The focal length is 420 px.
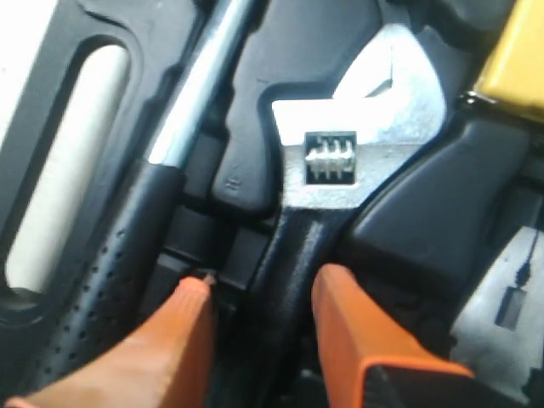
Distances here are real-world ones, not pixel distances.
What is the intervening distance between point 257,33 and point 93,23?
2.21 inches

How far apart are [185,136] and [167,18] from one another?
41mm

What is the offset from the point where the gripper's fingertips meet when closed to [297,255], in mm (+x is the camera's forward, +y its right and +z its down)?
(4, 9, -12)

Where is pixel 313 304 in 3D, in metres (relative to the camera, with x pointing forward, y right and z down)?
(0.121, 0.012, 0.034)

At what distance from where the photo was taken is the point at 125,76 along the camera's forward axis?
14.1 centimetres

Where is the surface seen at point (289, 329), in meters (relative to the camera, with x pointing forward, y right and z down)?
(0.123, 0.005, 0.042)

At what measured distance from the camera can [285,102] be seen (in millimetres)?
128

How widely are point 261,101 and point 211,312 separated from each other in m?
0.064

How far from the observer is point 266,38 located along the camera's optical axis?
12.9 centimetres

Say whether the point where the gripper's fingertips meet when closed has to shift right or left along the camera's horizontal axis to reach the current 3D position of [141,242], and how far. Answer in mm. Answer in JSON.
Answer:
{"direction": "left", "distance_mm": 35}

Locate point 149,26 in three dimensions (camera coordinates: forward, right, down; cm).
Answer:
(13.4, -3.9, -5.1)

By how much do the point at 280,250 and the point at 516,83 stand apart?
0.078 meters

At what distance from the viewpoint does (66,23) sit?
142 mm

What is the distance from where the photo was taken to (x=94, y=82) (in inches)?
5.60

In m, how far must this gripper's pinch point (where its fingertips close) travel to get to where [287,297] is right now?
0.006

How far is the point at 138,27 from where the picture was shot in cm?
13.4

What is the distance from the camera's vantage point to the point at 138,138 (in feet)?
0.439

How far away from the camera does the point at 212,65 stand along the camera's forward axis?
12.3 cm

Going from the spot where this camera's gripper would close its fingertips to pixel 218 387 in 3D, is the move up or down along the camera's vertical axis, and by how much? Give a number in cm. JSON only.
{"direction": "down", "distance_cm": 2.6}

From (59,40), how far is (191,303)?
105mm

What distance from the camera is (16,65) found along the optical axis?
5.75 inches
